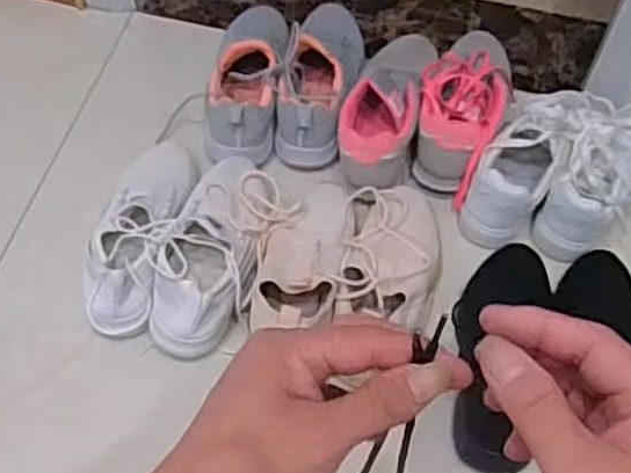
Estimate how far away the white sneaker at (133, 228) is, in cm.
83.1
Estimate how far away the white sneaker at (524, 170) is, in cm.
87.0
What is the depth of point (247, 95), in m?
0.89
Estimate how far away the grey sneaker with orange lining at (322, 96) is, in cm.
92.8
